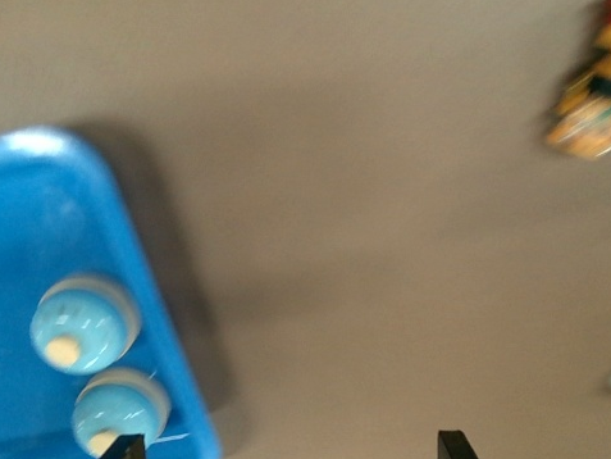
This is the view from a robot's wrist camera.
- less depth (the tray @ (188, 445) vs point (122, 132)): point (122, 132)
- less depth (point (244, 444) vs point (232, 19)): point (232, 19)
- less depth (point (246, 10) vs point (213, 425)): point (246, 10)
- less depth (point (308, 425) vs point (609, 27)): point (609, 27)
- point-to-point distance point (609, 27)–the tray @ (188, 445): 0.373 m
